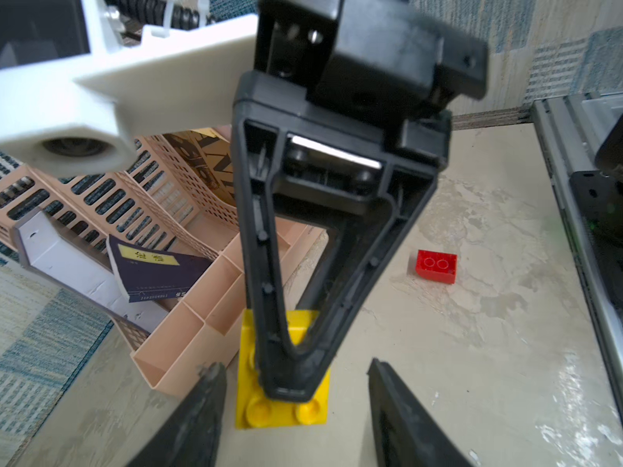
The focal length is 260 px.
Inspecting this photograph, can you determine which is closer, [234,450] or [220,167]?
[234,450]

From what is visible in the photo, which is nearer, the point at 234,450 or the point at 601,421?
the point at 601,421

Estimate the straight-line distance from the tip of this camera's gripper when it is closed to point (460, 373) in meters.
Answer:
0.274

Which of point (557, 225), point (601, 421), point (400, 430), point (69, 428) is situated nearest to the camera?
point (400, 430)

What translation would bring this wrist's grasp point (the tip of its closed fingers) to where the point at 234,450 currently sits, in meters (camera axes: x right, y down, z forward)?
(-0.088, 0.191, 0.213)

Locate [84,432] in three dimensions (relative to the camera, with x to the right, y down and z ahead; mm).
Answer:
(-338, 278, 382)

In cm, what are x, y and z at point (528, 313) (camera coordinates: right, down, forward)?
(24.7, 8.5, 31.2)

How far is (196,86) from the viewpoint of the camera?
84 millimetres

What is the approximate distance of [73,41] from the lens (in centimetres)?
6.7

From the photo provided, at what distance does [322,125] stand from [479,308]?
13.50 inches

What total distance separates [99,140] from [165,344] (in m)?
0.327

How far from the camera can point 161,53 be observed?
0.072 metres

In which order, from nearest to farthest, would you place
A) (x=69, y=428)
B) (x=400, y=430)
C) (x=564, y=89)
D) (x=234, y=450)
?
1. (x=400, y=430)
2. (x=234, y=450)
3. (x=69, y=428)
4. (x=564, y=89)

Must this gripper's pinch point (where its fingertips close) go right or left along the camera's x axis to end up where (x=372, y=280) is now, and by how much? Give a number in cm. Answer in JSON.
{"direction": "right", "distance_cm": 2.4}

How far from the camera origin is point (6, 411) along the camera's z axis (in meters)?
0.391

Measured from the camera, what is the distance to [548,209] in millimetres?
382

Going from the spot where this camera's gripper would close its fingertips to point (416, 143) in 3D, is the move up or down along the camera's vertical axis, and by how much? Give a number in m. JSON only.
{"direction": "up", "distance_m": 0.073}

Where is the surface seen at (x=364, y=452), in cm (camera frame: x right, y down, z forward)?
(5.4, 21.0, 27.5)

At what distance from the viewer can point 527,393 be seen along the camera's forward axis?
0.270 meters

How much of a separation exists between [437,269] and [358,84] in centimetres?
33.5

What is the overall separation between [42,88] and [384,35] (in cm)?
9.3

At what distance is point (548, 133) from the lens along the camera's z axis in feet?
1.506

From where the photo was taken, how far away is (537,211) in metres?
0.384

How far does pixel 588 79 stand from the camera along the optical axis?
47.1cm

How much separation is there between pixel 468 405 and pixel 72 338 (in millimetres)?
620

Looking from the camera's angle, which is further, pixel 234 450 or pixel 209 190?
pixel 209 190

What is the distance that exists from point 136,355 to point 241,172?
1.140ft
